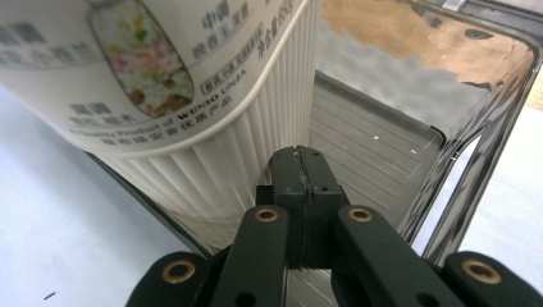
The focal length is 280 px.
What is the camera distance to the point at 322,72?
21.6cm

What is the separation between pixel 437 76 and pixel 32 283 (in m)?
0.259

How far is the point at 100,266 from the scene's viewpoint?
0.158 meters

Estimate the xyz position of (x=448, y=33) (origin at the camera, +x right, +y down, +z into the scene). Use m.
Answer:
(0.090, -0.060, 0.140)

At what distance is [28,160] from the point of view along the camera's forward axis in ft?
0.643

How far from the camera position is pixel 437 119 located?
0.180 metres

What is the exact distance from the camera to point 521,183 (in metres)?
0.166

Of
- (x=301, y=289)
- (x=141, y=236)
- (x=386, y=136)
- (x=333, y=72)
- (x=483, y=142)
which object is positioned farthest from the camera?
(x=333, y=72)

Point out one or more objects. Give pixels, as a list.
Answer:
- clear tray [486,159]
- cream bottle [192,82]

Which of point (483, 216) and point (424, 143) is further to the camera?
point (424, 143)

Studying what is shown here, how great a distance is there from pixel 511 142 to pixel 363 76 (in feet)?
0.343

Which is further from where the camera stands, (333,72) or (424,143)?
(333,72)

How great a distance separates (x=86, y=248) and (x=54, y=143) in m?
0.089

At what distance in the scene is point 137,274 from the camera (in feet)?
0.508

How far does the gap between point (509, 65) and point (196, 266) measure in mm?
161

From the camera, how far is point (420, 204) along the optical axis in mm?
159

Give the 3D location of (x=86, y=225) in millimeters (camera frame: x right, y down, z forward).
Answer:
(-114, 45, 170)

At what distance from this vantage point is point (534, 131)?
183 mm
